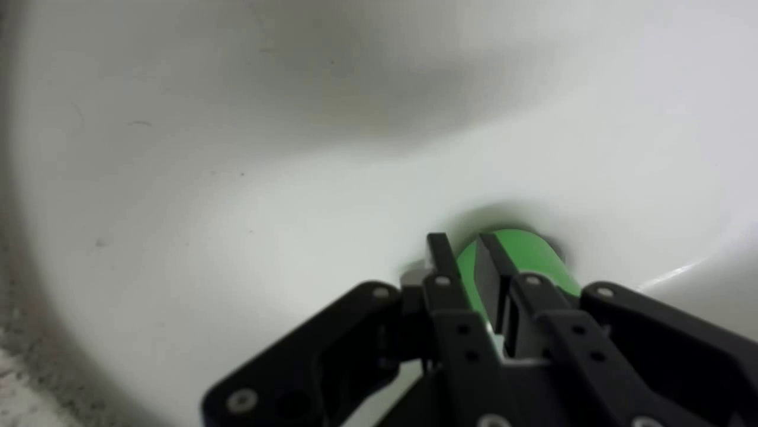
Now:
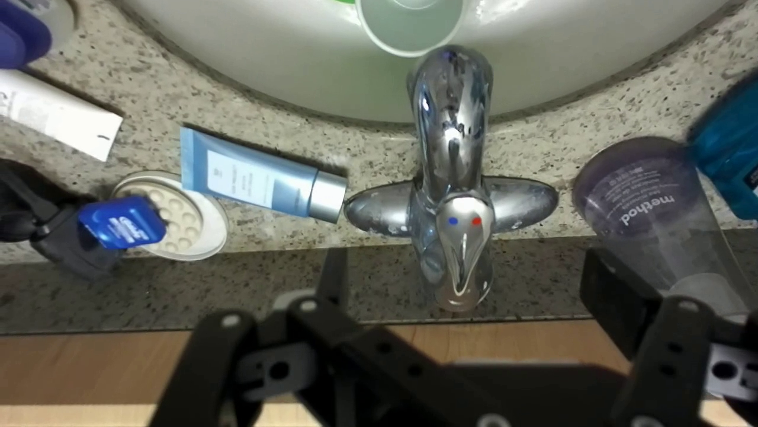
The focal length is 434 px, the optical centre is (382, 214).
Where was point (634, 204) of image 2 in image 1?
out of view
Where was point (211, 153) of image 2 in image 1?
out of view
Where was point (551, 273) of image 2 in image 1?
out of view
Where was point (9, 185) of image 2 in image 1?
out of view
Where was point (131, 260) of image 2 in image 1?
out of view
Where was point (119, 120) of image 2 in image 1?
out of view
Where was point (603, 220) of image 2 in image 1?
out of view
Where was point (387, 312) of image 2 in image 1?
out of view
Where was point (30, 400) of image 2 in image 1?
out of view
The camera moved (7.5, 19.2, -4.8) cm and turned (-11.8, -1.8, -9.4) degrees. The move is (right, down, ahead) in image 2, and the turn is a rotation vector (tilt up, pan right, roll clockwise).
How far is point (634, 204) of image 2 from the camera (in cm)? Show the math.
Same point in image 1: out of view, so can't triangulate
Depth ≈ 26.7 cm
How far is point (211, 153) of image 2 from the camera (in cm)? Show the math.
Same point in image 1: out of view, so can't triangulate
Depth ≈ 30.0 cm
